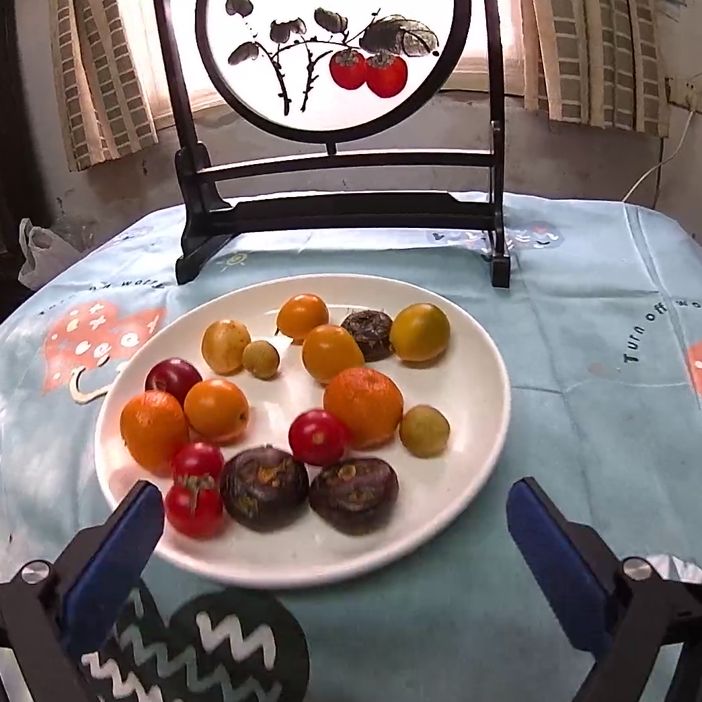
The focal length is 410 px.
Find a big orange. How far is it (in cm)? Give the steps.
Pixel: (364, 398)
Endpoints: (341, 372), (391, 437)
Apparent size = sqrt((391 - 341)**2 + (437 - 372)**2) = 82 px
Actual size ~ 4.5 cm
Distance = focal length * actual size / apparent size = 410 * 4.5 / 82 = 22.5 cm
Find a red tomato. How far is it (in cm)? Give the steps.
Pixel: (319, 438)
Endpoints: (291, 425), (344, 451)
Apparent size = sqrt((344 - 291)**2 + (451 - 425)**2) = 59 px
Actual size ~ 3.0 cm
Distance = focal length * actual size / apparent size = 410 * 3.0 / 59 = 20.8 cm
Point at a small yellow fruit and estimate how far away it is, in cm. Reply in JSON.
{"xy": [259, 356], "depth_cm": 28.1}
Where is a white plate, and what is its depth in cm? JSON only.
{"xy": [464, 383], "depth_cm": 25.4}
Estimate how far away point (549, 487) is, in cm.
19.7
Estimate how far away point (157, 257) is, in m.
0.515
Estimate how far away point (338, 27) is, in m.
0.298
